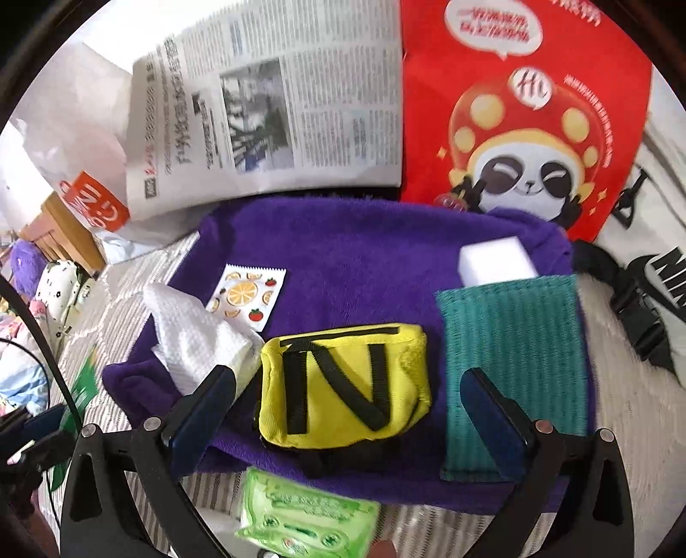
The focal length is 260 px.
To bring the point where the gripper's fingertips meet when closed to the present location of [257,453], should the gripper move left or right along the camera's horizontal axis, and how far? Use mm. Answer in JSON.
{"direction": "left", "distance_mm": 49}

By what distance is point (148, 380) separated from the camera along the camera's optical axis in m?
0.142

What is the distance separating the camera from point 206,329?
6.53 inches

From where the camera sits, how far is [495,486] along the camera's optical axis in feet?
0.298

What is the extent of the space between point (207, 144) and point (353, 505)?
30.0cm

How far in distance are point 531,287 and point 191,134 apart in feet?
0.999

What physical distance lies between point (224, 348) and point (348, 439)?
101mm

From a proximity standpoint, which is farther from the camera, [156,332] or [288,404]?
[156,332]

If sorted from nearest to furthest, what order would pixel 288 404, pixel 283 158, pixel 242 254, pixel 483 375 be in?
pixel 483 375
pixel 288 404
pixel 283 158
pixel 242 254

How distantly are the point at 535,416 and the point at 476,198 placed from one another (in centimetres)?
18.0

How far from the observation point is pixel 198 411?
0.072 meters

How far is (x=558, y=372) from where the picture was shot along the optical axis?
0.344 feet

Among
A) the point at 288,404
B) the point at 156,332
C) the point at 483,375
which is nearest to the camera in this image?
the point at 483,375

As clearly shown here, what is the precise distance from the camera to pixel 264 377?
5.45 inches

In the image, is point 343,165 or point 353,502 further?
point 343,165

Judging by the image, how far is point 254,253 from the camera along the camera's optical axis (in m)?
0.237

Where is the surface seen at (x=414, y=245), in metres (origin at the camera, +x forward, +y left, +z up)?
(0.220, -0.057, 0.040)

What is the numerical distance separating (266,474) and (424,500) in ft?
0.270

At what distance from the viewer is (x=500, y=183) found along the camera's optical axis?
0.607 feet

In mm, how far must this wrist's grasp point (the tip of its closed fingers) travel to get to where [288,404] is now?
43

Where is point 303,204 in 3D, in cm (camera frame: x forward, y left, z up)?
(23.0, 4.1, 8.0)

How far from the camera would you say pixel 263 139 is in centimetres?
19.8

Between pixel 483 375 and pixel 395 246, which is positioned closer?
pixel 483 375

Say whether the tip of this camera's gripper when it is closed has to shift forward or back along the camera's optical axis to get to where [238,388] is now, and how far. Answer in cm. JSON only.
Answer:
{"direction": "forward", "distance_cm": 2.1}

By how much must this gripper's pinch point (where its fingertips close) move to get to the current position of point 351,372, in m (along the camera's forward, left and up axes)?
(0.015, -0.001, -0.009)

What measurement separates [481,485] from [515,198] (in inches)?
8.62

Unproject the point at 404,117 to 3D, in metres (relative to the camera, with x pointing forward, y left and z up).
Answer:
(0.172, -0.044, 0.137)
